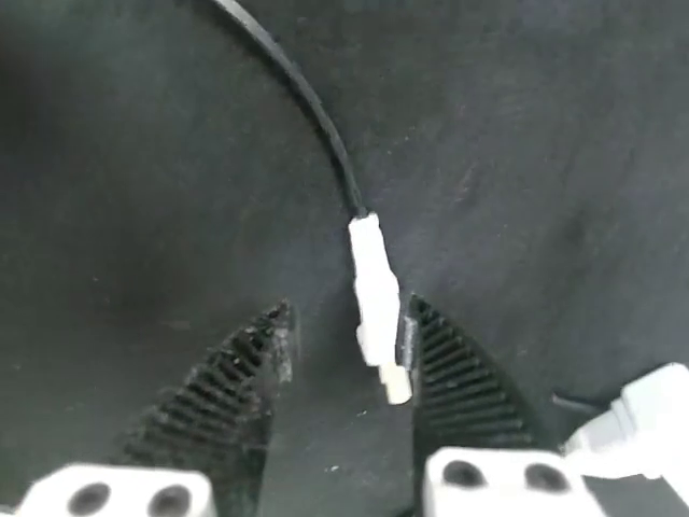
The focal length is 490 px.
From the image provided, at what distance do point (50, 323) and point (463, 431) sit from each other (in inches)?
5.01

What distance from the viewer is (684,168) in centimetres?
13.6

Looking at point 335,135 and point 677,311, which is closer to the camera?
point 335,135

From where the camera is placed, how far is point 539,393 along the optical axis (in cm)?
16.9

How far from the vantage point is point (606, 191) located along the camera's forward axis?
0.14 m

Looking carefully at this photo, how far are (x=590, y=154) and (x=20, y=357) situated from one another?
0.593 feet

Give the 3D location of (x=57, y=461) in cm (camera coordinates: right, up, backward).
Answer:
(-10.1, -7.5, -17.5)

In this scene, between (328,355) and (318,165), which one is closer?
(318,165)

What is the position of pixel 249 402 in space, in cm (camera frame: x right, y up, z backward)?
(-1.8, -3.0, -9.7)

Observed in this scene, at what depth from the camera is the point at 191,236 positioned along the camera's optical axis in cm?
14.0

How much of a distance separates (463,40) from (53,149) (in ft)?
0.35

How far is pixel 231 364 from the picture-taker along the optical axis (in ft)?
0.35

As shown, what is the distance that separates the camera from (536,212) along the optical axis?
140 millimetres

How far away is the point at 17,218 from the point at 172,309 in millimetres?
49

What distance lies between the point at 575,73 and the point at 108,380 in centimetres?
16.5

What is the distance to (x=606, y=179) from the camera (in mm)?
137

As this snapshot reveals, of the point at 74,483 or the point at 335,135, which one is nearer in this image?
the point at 74,483

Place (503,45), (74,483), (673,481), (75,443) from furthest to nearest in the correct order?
1. (75,443)
2. (673,481)
3. (503,45)
4. (74,483)

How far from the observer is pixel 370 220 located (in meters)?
0.14

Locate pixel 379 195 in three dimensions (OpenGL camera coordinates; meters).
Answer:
(0.011, 0.016, -0.136)

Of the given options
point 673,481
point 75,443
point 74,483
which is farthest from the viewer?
point 75,443

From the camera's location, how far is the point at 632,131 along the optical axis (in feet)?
0.43
